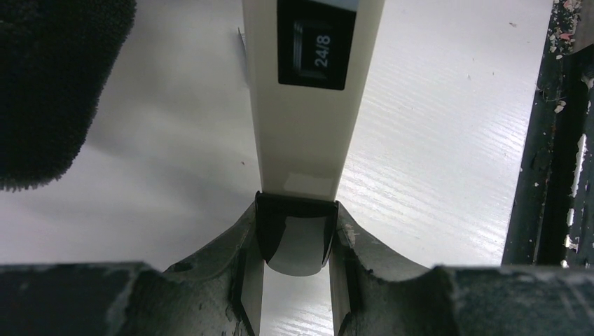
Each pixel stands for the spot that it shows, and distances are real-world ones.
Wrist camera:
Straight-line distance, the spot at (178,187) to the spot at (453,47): 0.20 m.
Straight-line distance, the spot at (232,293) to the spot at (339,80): 0.06 m.
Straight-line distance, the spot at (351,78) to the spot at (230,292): 0.06 m.
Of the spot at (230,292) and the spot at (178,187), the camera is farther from the spot at (178,187).
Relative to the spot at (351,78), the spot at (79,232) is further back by 0.08 m.
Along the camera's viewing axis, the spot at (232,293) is 0.07 m out.
